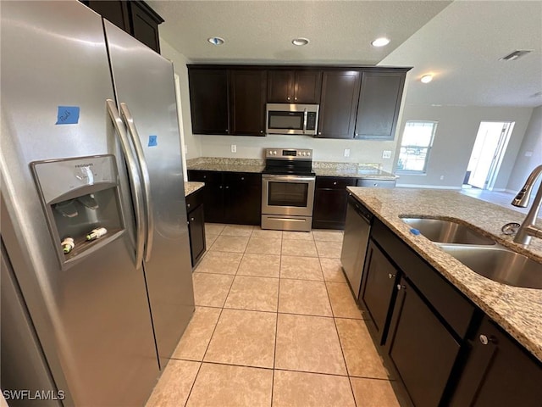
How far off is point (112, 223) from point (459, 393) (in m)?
1.51

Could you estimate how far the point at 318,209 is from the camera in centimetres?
339

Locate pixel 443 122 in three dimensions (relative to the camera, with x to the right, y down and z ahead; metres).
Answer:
(4.73, -2.22, 6.16)

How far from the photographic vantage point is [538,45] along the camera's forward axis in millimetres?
3154

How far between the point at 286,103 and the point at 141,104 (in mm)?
2609

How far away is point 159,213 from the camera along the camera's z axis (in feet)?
3.94

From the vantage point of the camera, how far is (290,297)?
205 centimetres

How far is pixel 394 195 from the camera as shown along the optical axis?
1.98 meters

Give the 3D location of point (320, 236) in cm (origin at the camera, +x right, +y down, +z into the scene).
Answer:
(73, 49, 330)

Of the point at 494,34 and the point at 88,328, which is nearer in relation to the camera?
the point at 88,328

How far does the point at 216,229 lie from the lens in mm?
3441

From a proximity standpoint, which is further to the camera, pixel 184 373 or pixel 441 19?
pixel 441 19

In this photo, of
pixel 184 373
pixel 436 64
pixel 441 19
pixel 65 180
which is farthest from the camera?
pixel 436 64

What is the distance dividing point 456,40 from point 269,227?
3.72m

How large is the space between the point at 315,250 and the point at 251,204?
1.18m

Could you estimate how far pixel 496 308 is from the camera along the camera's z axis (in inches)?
27.3

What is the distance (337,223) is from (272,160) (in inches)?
56.9

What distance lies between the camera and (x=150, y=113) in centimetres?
109

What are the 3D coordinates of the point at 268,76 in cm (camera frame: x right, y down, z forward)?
(-3, -182, 322)

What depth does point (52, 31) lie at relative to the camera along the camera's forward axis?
2.09ft

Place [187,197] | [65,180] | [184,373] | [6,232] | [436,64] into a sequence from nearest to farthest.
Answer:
1. [6,232]
2. [65,180]
3. [184,373]
4. [187,197]
5. [436,64]

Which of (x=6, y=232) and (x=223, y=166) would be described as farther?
(x=223, y=166)

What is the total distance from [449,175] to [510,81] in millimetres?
2684
